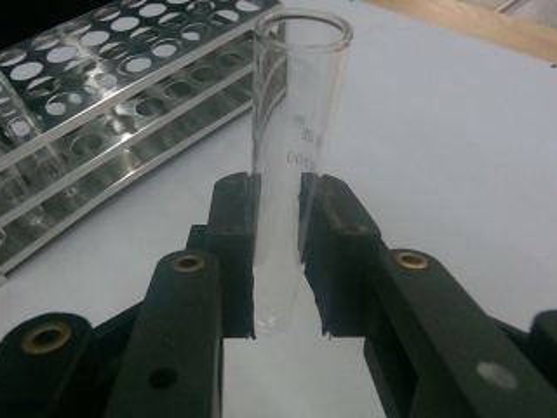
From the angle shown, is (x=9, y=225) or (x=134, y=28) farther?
(x=134, y=28)

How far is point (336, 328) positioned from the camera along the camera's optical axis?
0.08 m

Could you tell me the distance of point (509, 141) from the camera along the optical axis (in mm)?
271

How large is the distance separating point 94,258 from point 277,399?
0.13m

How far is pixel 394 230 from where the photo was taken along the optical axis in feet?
0.75

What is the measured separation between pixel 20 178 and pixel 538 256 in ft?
0.94

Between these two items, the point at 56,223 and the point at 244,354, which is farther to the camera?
the point at 56,223

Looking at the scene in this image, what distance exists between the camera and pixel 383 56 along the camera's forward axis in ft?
1.11

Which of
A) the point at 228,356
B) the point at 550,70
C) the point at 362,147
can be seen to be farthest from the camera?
the point at 550,70

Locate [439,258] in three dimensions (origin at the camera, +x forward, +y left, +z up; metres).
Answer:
(0.217, -0.089, -0.028)

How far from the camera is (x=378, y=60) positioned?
336 millimetres

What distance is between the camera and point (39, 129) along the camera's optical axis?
0.599 feet

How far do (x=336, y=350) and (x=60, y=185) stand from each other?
0.17m

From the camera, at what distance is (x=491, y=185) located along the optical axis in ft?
0.81

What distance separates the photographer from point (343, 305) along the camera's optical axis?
0.08 m

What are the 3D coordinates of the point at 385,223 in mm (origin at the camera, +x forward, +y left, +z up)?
(232, -64, -9)

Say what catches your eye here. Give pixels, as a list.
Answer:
- glass tube [291, 164]

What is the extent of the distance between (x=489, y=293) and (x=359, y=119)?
0.488 feet
